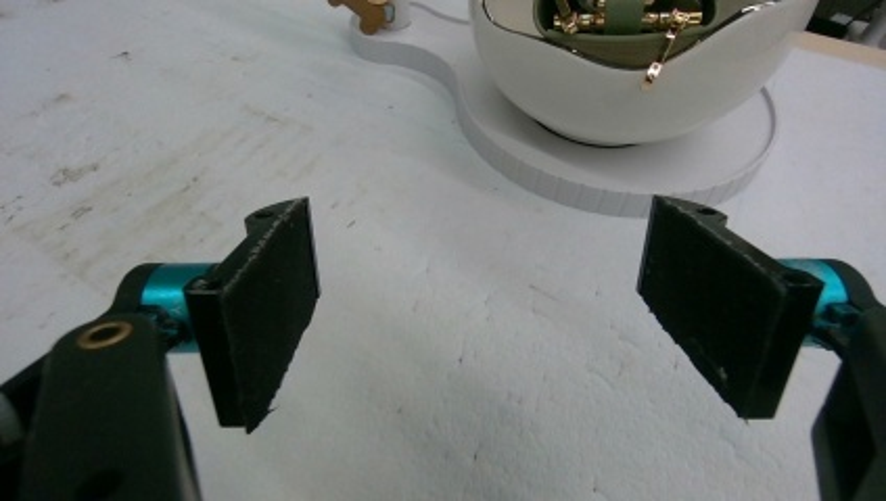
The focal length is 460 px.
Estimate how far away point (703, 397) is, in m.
0.156
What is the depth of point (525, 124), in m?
0.227
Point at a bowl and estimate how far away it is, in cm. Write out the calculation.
Pixel: (627, 99)
Edges: (490, 73), (774, 73)
Apparent size = 774 - 490 = 284 px
Real size ≈ 10.8 cm
Depth = focal length · real size / apparent size = 460 · 10.8 / 284 = 17.5 cm
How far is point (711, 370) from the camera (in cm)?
8.6
